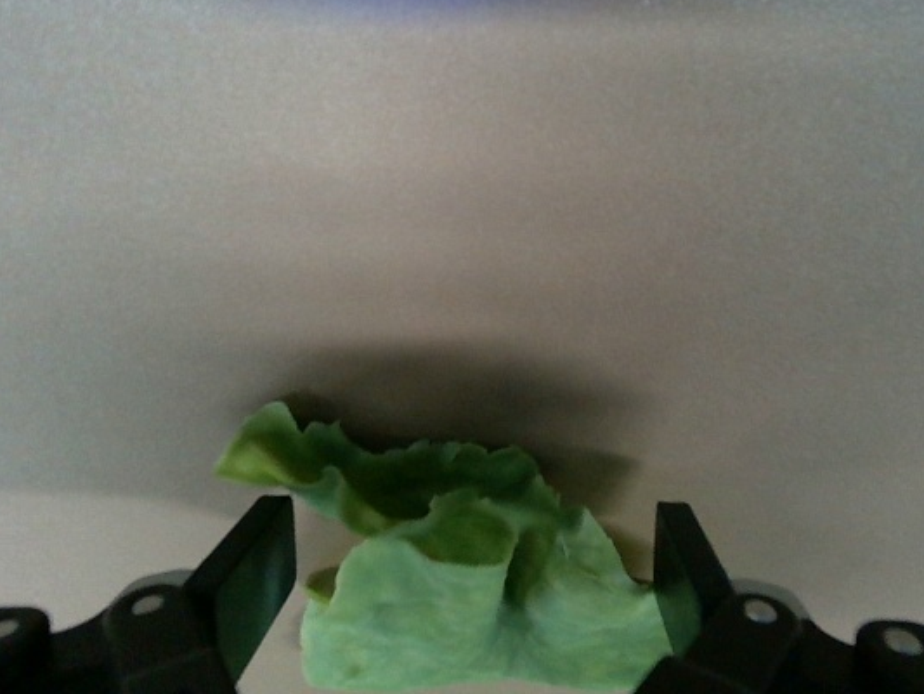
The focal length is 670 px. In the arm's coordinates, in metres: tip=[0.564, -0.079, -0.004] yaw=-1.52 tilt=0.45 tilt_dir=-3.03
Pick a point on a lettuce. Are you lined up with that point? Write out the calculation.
Lettuce: at (479, 580)
Spot straight below the gripper: (474, 539)
Error right in the picture ≈ 0.003 m
Error up in the picture ≈ 0.021 m (measured parallel to the ground, though from here the point appears below the landing spot)
Picture right, in the arm's axes = (cos(yaw), sin(yaw)) = (cos(-1.52), sin(-1.52)) = (0.051, -0.999)
Picture up, in the arm's axes = (-sin(yaw), cos(yaw)) = (0.999, 0.051)
Move = error right * picture right + error up * picture up = 0.003 * (0.051, -0.999) + 0.021 * (0.999, 0.051) = (0.021, -0.002) m
Goal = tip + move = (0.564, -0.079) + (0.021, -0.002) = (0.585, -0.081) m
Length of the move = sqrt(0.021^2 + (-0.002)^2) = 0.021 m
Lined up (within 0.02 m)? 0.021 >= 0.02, so no
